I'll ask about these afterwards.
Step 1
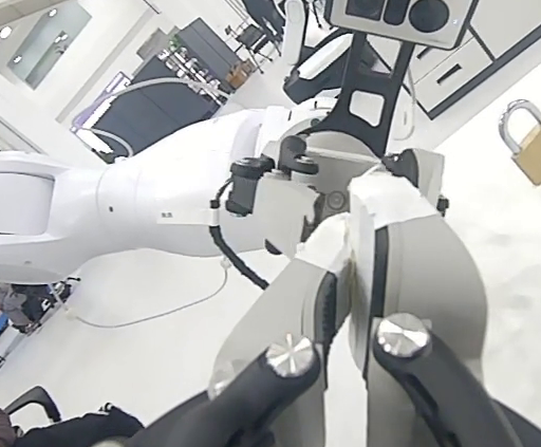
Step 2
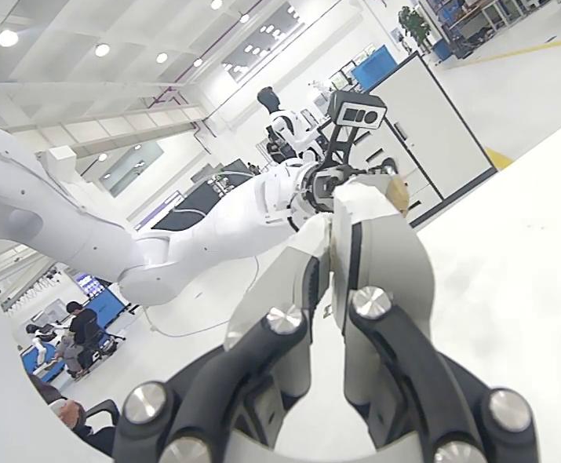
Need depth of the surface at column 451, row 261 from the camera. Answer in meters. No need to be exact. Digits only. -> 0.5
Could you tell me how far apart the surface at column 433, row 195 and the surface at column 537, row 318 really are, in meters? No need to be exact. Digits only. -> 2.0
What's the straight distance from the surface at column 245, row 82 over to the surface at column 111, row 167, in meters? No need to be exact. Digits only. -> 2.6
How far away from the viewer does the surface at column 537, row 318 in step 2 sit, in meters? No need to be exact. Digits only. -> 0.3
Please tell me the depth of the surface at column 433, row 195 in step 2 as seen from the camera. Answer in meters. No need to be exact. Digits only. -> 2.2
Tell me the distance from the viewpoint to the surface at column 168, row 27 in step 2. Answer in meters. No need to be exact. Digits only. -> 5.7
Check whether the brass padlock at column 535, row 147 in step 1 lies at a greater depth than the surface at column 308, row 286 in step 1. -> yes
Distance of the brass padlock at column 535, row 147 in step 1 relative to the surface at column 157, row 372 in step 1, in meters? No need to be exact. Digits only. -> 2.8
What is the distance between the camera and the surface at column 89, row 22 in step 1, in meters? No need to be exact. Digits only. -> 5.8
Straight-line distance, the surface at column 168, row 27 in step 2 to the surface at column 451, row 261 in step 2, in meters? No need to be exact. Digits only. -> 6.4
